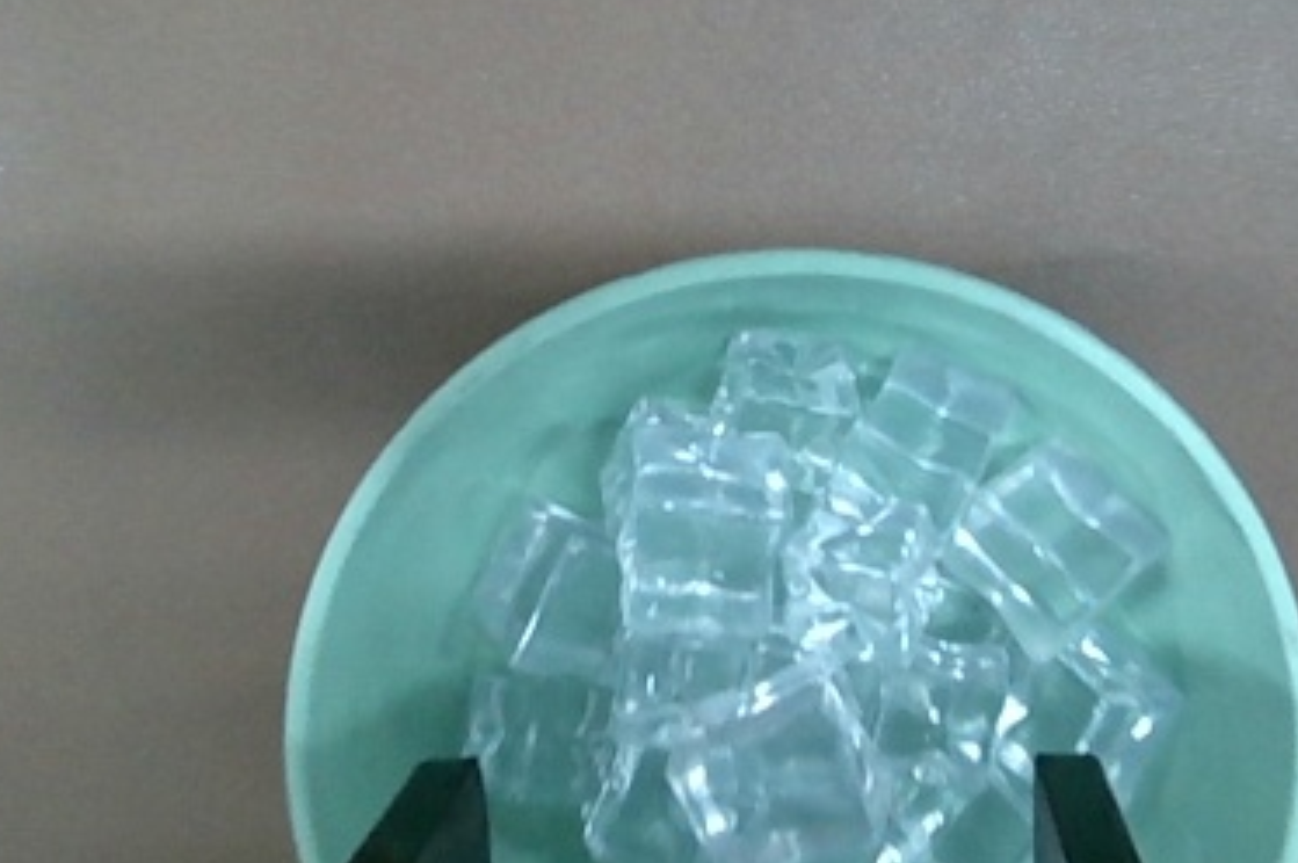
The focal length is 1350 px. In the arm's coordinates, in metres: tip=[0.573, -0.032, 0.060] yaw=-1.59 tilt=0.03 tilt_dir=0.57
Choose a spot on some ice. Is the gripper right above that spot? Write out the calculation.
Ice: at (805, 687)
Spot straight below the gripper: (776, 697)
Offset right in the image ≈ 0.004 m
Offset up in the image ≈ 0.002 m
Image right, in the arm's axes = (cos(yaw), sin(yaw)) = (cos(-1.59), sin(-1.59)) = (-0.019, -1.000)
Image up, in the arm's axes = (-sin(yaw), cos(yaw)) = (1.000, -0.019)
Move = offset right * image right + offset up * image up = 0.004 * (-0.019, -1.000) + 0.002 * (1.000, -0.019) = (0.002, -0.004) m
Target = tip + move = (0.573, -0.032) + (0.002, -0.004) = (0.575, -0.036) m
Distance to move = sqrt(0.002^2 + (-0.004)^2) = 0.004 m
Lined up (within 0.02 m)? 0.004 < 0.02, so yes
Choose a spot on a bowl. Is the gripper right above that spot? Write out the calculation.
Bowl: at (422, 530)
Spot straight below the gripper: (776, 697)
Offset right in the image ≈ -0.050 m
Offset up in the image ≈ 0.029 m
Image right, in the arm's axes = (cos(yaw), sin(yaw)) = (cos(-1.59), sin(-1.59)) = (-0.019, -1.000)
Image up, in the arm's axes = (-sin(yaw), cos(yaw)) = (1.000, -0.019)
Move = offset right * image right + offset up * image up = -0.050 * (-0.019, -1.000) + 0.029 * (1.000, -0.019) = (0.030, 0.049) m
Target = tip + move = (0.573, -0.032) + (0.030, 0.049) = (0.603, 0.017) m
Distance to move = sqrt(0.030^2 + 0.049^2) = 0.057 m
Lined up (within 0.02 m)? 0.057 >= 0.02, so no
